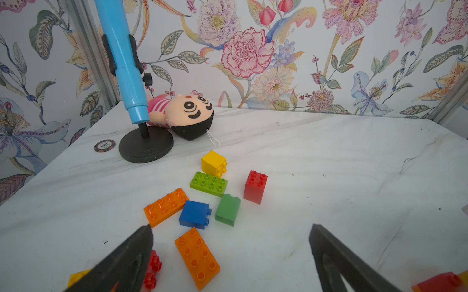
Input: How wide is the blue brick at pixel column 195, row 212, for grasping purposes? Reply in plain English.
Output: The width of the blue brick at pixel column 195, row 212 is 3.8 centimeters.
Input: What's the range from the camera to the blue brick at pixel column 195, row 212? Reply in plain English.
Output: The blue brick at pixel column 195, row 212 sits 25.0 centimeters from the camera.
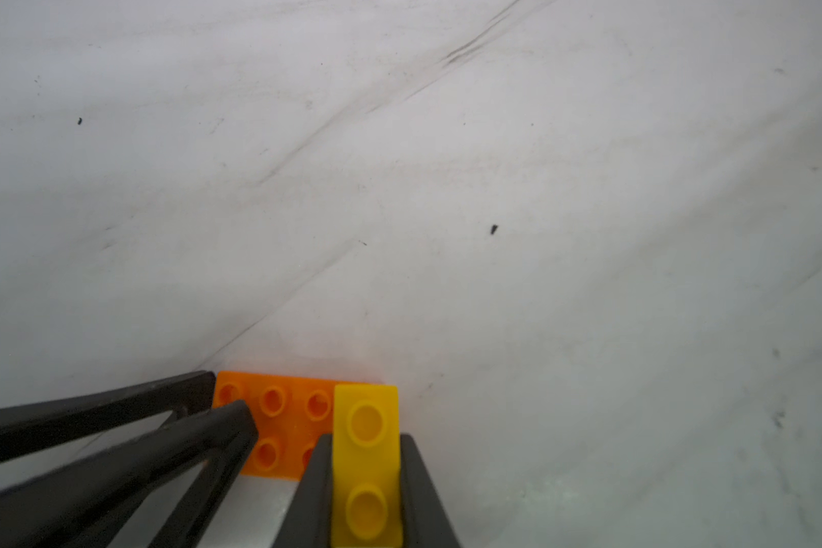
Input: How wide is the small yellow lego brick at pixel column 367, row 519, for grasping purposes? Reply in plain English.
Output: The width of the small yellow lego brick at pixel column 367, row 519 is 1.6 centimeters.
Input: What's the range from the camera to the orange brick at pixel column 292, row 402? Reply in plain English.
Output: The orange brick at pixel column 292, row 402 sits 11.5 centimeters from the camera.
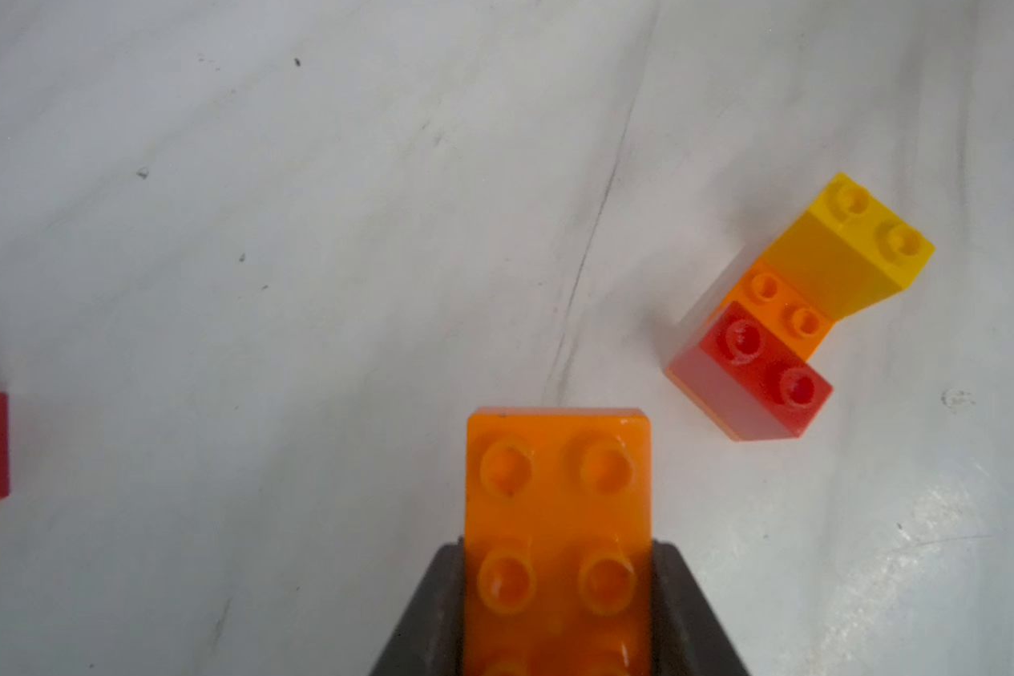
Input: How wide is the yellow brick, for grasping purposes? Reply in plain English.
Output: The width of the yellow brick is 3.1 centimeters.
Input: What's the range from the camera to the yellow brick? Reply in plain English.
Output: The yellow brick sits 14.5 centimeters from the camera.
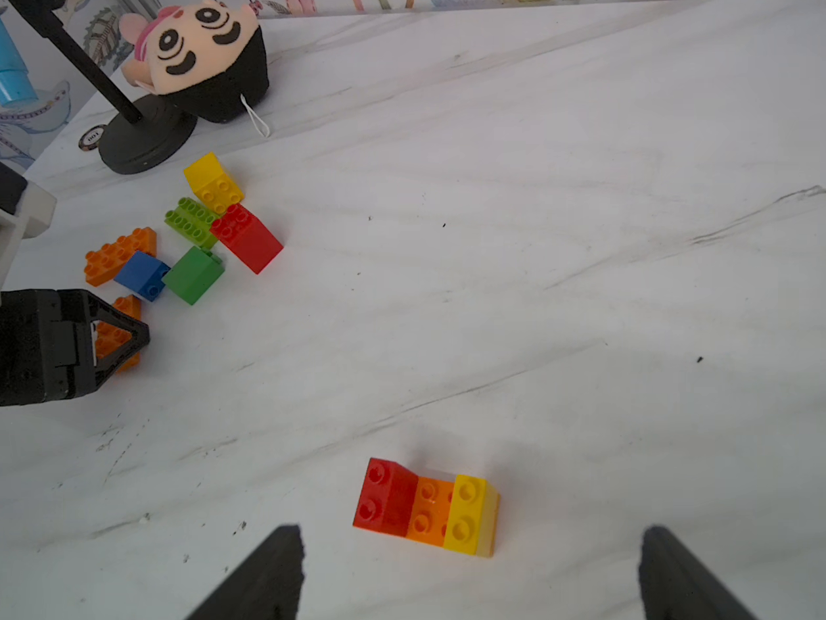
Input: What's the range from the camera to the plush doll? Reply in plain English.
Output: The plush doll sits 42.2 centimeters from the camera.
